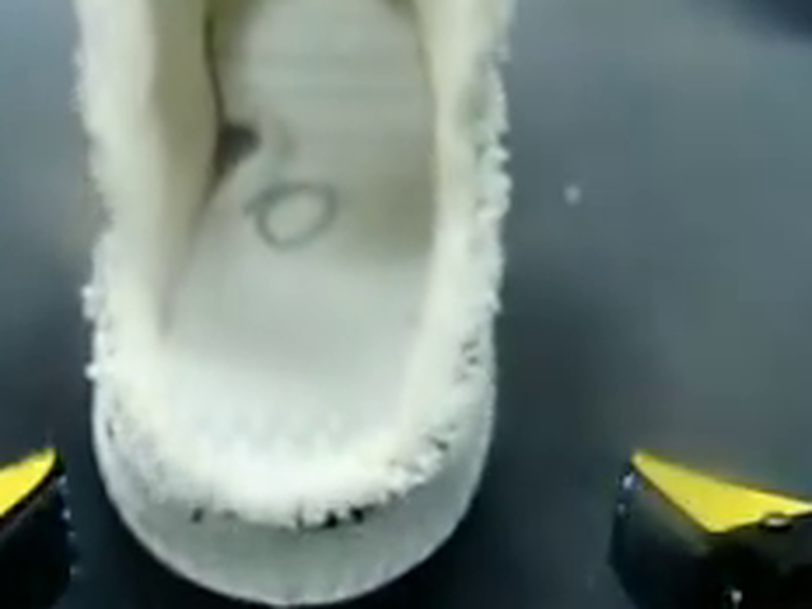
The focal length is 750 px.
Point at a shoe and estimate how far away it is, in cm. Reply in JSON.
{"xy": [285, 159], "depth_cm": 19.7}
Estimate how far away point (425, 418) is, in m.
0.10
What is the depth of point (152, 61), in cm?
15.7
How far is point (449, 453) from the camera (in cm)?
10.0
